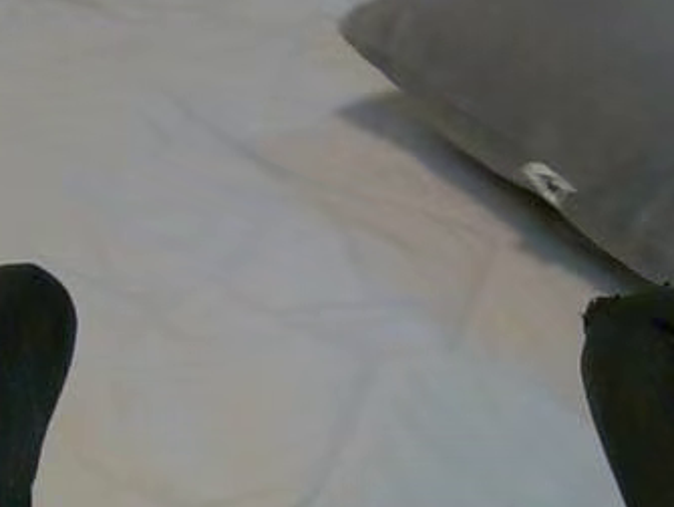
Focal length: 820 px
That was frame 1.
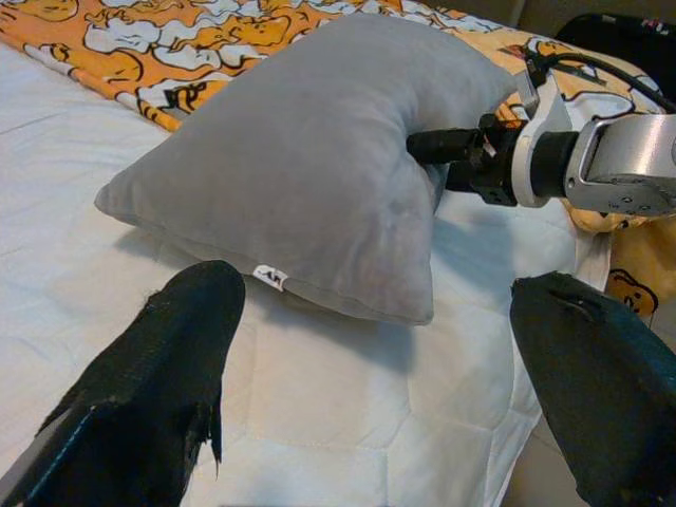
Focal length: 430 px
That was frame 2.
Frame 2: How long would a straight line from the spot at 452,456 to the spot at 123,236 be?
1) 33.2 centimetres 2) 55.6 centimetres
1
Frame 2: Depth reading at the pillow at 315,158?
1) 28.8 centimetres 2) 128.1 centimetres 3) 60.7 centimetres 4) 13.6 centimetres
1
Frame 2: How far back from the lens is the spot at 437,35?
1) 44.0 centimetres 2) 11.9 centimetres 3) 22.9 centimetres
1
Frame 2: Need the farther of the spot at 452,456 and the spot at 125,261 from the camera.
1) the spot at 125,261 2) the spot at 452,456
1
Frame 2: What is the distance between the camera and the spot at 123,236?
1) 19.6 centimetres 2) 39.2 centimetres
2
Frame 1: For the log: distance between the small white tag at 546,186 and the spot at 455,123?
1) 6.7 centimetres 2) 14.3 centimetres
1
